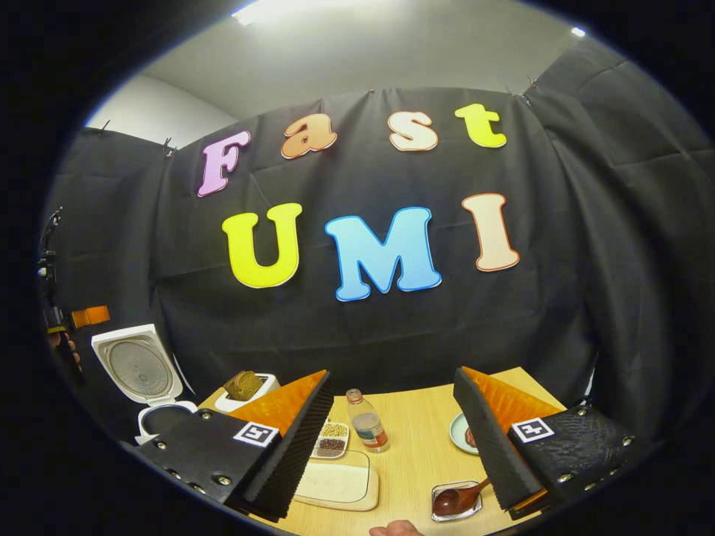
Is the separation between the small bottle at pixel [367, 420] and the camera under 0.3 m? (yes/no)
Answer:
no
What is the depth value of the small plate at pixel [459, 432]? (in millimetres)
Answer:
Roughly 384 mm from the viewpoint.
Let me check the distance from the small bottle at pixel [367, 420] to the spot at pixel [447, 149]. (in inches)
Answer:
It comes to 38.5 in.
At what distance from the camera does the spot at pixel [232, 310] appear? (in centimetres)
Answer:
About 78.7 cm from the camera.
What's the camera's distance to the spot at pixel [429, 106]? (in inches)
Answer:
30.0 in, roughly.
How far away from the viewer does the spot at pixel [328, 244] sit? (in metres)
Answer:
0.774 m or so.
